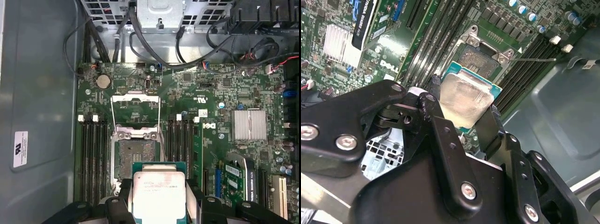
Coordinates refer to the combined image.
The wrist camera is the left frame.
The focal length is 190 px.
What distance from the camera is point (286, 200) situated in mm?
250

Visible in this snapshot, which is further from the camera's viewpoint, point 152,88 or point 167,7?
point 152,88

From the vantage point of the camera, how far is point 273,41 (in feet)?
0.852

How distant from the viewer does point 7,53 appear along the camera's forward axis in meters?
0.138

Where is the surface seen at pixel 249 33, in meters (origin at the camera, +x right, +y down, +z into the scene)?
(0.126, -0.101, 0.229)

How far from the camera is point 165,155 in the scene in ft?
0.865

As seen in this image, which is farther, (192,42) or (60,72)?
(192,42)

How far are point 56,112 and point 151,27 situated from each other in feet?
0.479

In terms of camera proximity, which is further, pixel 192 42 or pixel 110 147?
pixel 192 42

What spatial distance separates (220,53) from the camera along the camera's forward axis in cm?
28.7

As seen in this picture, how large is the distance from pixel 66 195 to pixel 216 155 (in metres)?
0.218

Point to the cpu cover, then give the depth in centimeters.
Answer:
[136, 98], 26.9 centimeters

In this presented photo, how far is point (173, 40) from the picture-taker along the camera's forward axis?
29.0cm

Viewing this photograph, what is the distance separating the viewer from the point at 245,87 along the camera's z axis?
270 mm

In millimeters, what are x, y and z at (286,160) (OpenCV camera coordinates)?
(199, 66, 262)

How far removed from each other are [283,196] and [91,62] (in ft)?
1.115

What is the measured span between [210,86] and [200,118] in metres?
0.050

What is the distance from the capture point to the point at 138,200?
0.495 ft
